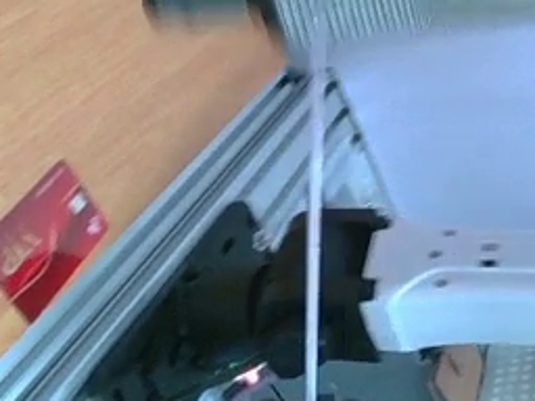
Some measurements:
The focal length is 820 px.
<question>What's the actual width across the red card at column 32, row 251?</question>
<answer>The red card at column 32, row 251: about 51 millimeters.</answer>
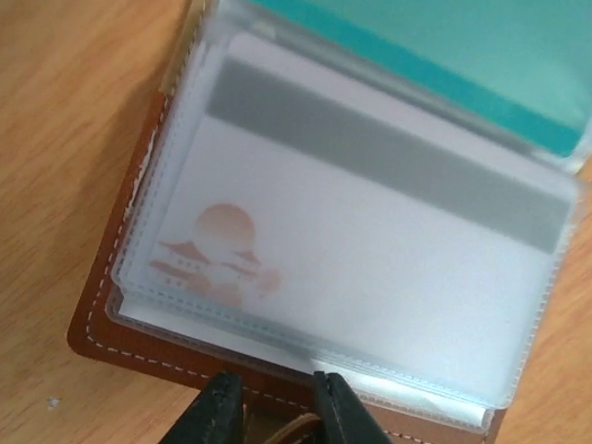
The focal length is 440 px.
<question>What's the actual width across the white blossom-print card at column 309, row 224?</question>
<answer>The white blossom-print card at column 309, row 224: about 58 millimeters.</answer>
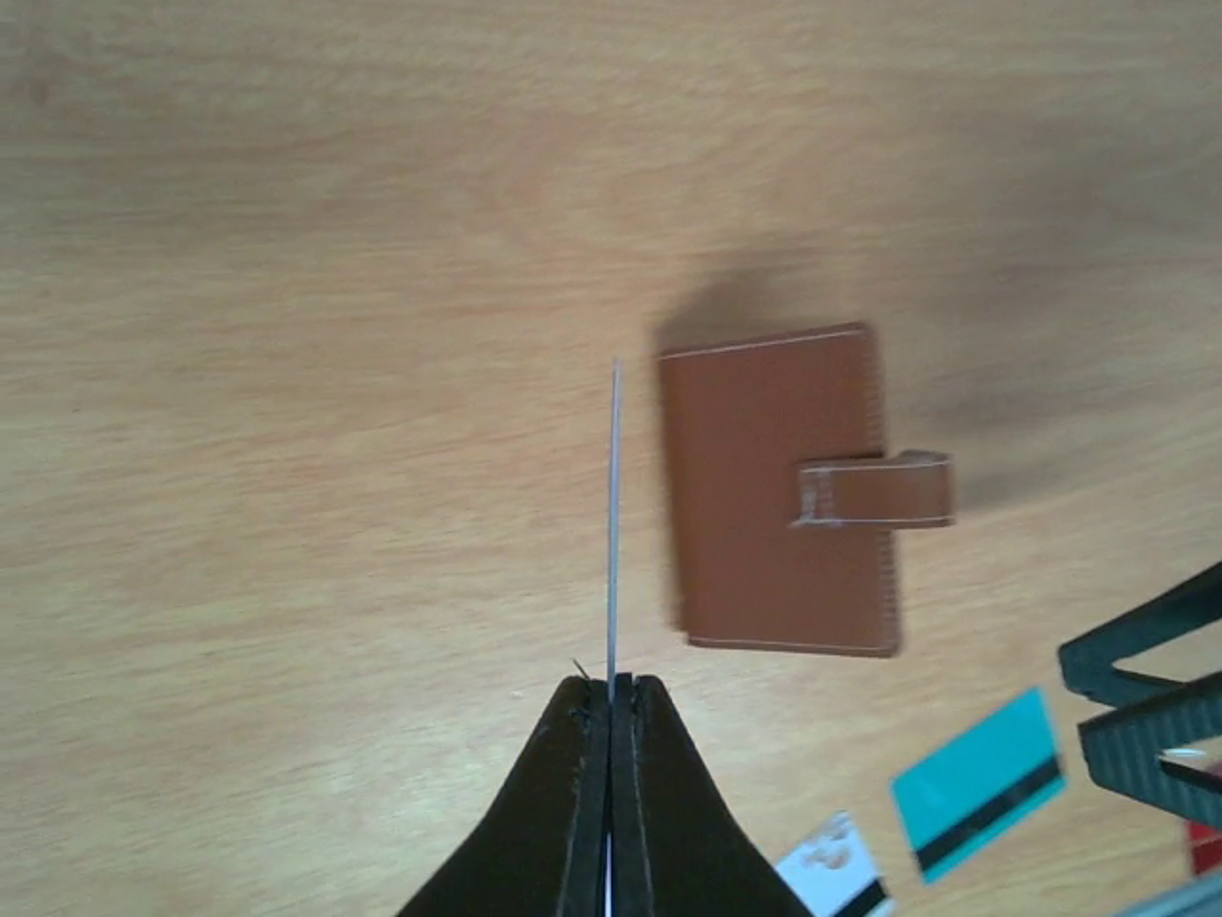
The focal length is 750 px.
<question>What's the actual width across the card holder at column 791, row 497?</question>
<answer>The card holder at column 791, row 497: about 93 millimeters.</answer>
